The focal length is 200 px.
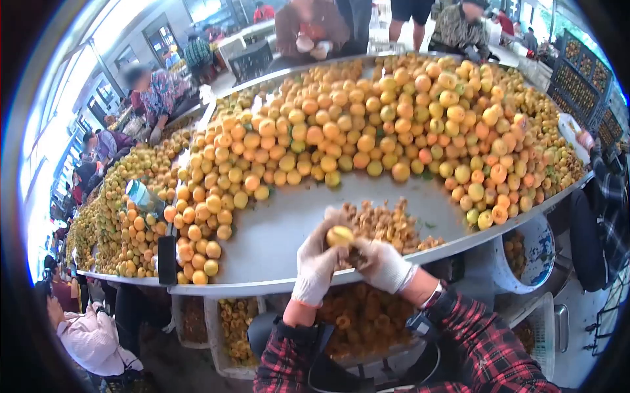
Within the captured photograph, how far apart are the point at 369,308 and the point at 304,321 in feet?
1.12

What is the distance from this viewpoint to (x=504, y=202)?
387 millimetres

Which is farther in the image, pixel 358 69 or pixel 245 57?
pixel 245 57

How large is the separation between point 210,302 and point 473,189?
1.14 metres

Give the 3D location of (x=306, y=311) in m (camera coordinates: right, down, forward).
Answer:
(-0.044, 0.186, 0.302)

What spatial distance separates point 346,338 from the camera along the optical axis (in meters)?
0.50

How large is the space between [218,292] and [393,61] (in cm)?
124.6

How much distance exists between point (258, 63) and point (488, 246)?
6.828 feet

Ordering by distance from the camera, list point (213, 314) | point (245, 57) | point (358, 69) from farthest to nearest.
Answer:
point (245, 57) > point (358, 69) > point (213, 314)

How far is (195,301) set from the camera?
0.76 meters

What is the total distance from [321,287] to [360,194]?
31.6cm

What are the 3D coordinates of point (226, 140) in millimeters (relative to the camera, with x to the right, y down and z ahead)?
(-347, -197, 575)

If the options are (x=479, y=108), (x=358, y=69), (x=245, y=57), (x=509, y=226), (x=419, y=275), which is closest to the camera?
(x=419, y=275)

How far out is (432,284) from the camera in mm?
289

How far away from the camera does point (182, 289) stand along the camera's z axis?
16.75 inches

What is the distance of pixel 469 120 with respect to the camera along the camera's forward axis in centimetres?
45.8

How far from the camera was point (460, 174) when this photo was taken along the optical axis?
470 millimetres

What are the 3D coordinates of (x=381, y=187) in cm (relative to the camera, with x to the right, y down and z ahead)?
(14.0, -3.8, 56.7)

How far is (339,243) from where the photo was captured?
0.32 metres

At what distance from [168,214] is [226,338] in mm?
644

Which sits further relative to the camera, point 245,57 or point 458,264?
point 245,57

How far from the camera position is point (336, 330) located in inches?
20.48

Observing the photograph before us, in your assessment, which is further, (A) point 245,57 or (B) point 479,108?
(A) point 245,57
